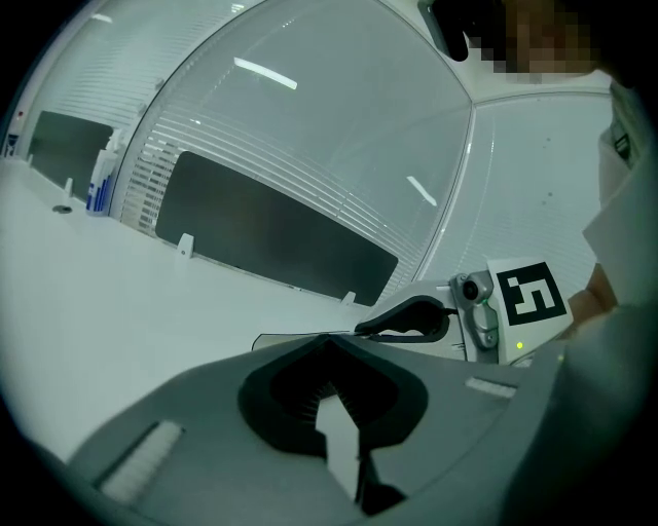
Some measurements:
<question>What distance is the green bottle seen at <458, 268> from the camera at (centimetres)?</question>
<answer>Not found.</answer>
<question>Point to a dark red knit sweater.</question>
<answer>Can't see any dark red knit sweater.</answer>
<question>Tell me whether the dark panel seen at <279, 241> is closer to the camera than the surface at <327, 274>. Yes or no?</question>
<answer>Yes.</answer>
